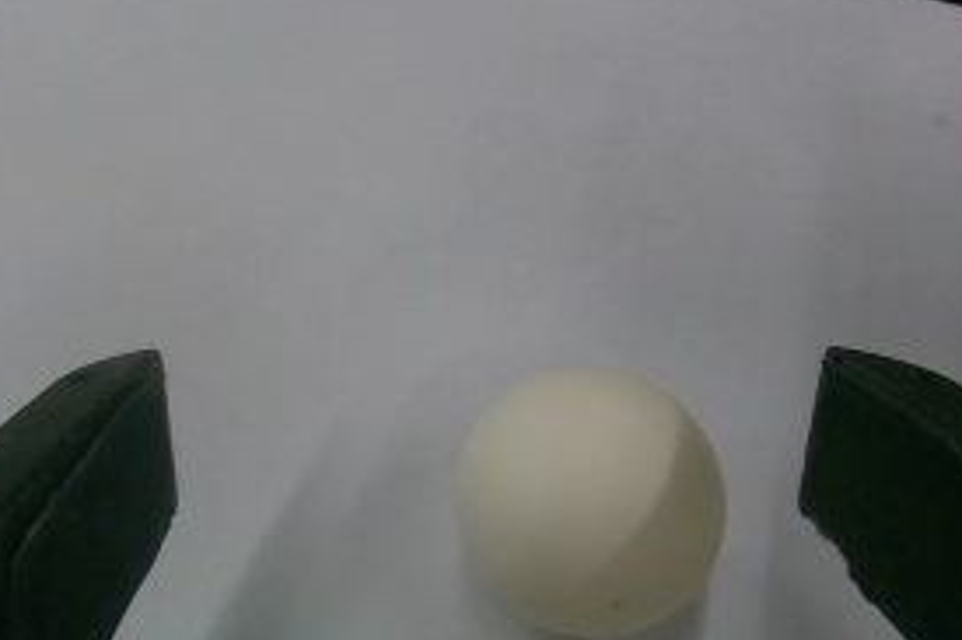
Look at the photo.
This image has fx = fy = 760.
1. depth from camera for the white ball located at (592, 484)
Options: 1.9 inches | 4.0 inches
4.0 inches
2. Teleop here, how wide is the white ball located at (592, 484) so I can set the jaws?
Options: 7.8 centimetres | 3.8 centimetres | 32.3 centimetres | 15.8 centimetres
3.8 centimetres
